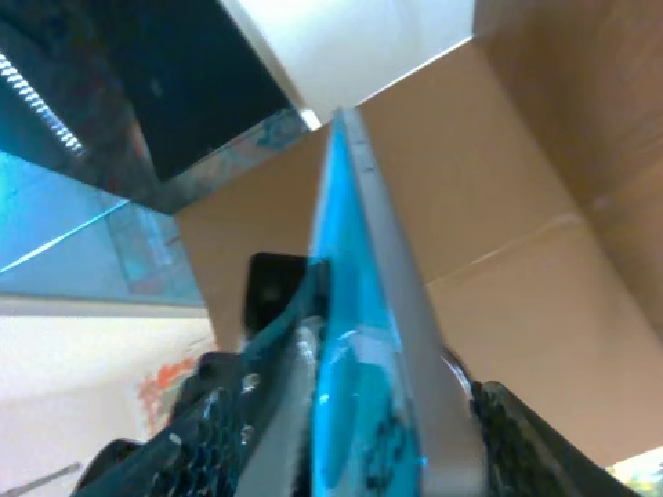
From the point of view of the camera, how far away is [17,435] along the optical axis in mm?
1739

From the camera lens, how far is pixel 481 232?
0.830 metres

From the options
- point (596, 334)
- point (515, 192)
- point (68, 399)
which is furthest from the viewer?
point (68, 399)

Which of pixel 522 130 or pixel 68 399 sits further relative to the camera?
pixel 68 399

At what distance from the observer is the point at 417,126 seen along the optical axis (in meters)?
0.898

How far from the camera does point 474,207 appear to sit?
2.757ft

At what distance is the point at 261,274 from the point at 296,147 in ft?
2.530

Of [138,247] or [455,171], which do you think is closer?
[455,171]

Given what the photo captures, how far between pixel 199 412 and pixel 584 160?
0.748 meters

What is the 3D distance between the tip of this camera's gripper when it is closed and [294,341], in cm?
3.4

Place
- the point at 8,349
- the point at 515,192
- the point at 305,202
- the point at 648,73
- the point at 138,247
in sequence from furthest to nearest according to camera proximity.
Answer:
1. the point at 138,247
2. the point at 8,349
3. the point at 305,202
4. the point at 515,192
5. the point at 648,73

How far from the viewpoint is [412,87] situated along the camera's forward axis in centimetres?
91.7

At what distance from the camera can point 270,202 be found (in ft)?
3.157

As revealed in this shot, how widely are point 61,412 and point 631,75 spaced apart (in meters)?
2.295

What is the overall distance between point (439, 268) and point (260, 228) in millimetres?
383

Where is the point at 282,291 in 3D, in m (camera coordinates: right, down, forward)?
(-0.024, 0.022, 0.226)

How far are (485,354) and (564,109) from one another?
429mm

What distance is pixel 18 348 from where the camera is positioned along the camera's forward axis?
4.575 ft

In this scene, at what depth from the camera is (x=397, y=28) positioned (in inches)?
30.89

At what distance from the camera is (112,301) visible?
1.572 m

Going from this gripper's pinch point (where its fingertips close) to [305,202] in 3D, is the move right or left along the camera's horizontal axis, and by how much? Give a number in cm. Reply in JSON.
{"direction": "left", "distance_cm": 5.5}

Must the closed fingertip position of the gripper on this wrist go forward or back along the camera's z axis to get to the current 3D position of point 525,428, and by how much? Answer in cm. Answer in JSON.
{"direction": "back", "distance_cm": 2.5}

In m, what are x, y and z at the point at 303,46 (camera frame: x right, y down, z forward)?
(-0.046, -0.334, 0.739)

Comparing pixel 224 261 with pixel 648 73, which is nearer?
pixel 648 73

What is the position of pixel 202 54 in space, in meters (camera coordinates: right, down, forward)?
(-0.262, -0.395, 0.917)

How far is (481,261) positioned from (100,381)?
201.0cm

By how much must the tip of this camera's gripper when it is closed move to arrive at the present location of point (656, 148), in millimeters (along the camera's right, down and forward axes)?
(373, -150, 406)
